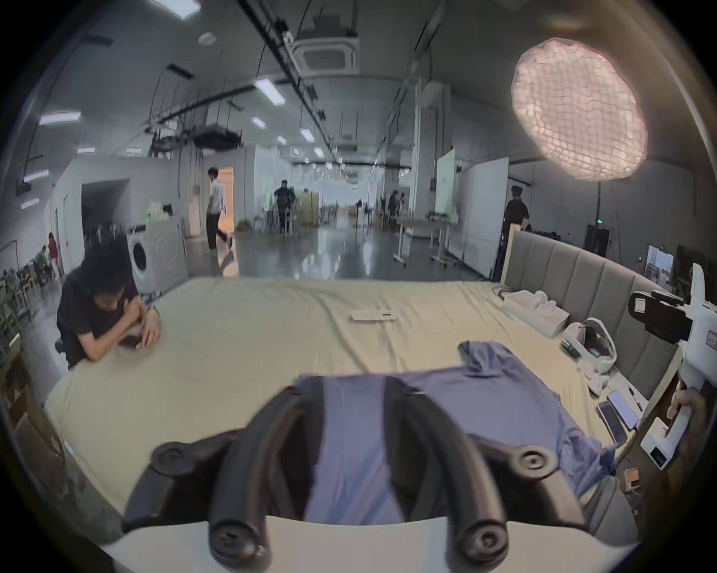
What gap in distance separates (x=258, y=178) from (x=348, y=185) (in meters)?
3.07

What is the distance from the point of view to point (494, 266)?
2611mm

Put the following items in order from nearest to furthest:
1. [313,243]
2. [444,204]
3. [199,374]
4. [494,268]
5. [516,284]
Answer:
1. [199,374]
2. [516,284]
3. [494,268]
4. [444,204]
5. [313,243]

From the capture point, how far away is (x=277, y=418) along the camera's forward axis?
66mm

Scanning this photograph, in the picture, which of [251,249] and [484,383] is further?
[251,249]

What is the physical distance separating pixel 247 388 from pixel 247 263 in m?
3.34

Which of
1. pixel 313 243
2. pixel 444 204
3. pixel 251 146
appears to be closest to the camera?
pixel 444 204

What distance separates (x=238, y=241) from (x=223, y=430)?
224.94 inches

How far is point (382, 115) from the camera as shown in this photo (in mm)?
5688

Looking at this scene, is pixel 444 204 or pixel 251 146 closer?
pixel 444 204

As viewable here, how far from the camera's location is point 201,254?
12.511 feet

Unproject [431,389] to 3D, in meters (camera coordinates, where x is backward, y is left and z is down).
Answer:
(-0.439, -0.171, 0.238)

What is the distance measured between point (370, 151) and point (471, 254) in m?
5.52

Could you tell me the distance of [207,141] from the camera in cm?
445.2

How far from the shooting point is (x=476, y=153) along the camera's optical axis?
5.10 metres

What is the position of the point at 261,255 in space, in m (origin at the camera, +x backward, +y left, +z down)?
(-3.678, 1.820, -0.593)

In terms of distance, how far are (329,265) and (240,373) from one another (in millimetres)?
2830

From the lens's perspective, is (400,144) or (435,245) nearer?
(435,245)

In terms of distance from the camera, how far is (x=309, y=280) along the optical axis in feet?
3.51

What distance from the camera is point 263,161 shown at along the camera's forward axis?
5.95m

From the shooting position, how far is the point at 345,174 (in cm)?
649.4

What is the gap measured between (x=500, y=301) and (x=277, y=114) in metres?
7.66

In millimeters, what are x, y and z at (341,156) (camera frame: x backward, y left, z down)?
(-6498, 609, -4595)
